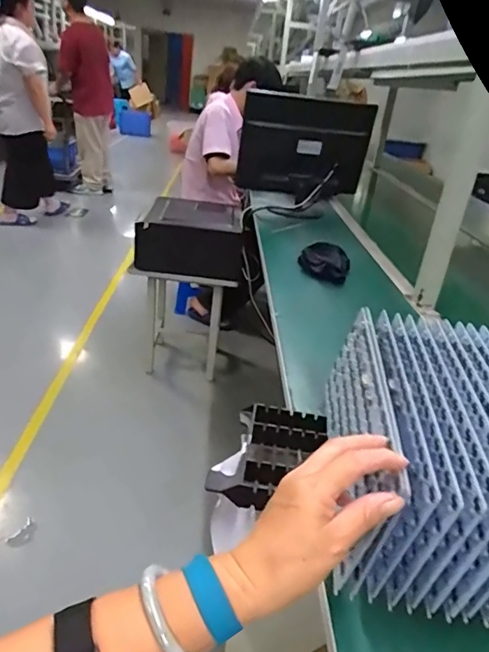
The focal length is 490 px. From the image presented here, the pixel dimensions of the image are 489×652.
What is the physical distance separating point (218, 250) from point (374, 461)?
1.585m

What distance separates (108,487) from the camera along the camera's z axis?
175.2 centimetres

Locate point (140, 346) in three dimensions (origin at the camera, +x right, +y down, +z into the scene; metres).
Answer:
(-0.436, 0.086, 2.039)

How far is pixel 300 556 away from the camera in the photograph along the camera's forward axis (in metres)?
0.311

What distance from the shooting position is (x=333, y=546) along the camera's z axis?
1.046ft

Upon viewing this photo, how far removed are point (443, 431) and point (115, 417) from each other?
1574 millimetres

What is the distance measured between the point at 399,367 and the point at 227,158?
6.408 ft

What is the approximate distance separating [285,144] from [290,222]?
25.6 cm

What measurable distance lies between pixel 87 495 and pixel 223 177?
152.6 centimetres

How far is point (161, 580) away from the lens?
0.327 m

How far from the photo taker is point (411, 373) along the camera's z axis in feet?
1.635

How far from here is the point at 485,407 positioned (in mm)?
453

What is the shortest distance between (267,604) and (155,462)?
156.5cm

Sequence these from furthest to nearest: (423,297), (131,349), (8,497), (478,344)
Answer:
(131,349), (8,497), (423,297), (478,344)

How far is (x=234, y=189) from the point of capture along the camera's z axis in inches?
92.97

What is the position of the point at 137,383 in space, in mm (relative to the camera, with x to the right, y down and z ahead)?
(-420, 227, 1929)

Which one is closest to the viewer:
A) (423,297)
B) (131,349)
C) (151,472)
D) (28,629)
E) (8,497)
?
(28,629)

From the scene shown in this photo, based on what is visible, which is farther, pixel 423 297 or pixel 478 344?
pixel 423 297

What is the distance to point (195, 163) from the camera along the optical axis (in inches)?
89.93

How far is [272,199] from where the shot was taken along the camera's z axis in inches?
73.17

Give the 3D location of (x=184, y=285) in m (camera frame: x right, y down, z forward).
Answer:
(-0.303, -0.204, 2.476)

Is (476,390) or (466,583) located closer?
(466,583)

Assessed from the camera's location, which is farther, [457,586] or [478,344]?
[478,344]
